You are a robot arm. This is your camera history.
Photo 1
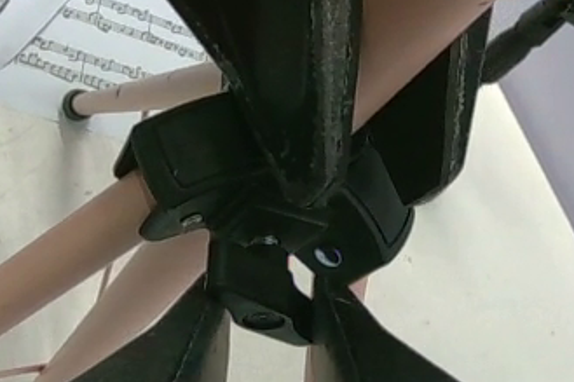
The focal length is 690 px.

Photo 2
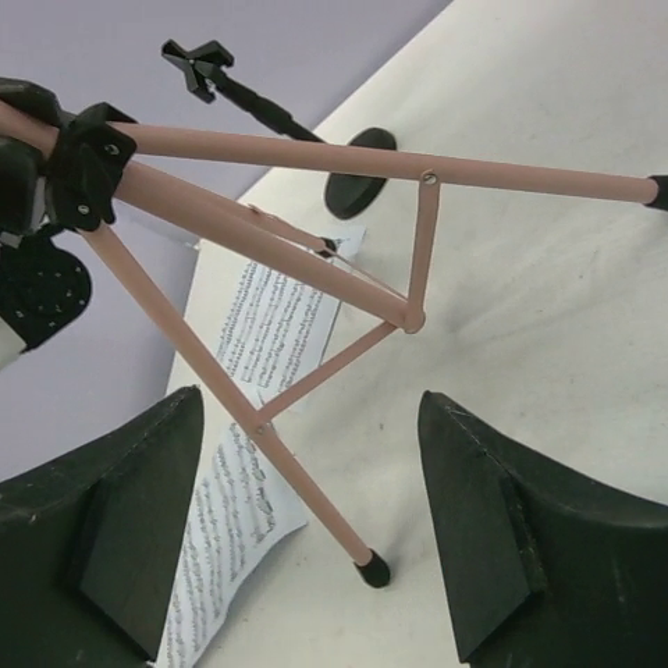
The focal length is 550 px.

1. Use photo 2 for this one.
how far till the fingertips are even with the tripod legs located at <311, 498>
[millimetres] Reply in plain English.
Approximately 62 mm.
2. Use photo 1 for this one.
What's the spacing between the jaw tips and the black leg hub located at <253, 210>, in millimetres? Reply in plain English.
It measures 24 mm.
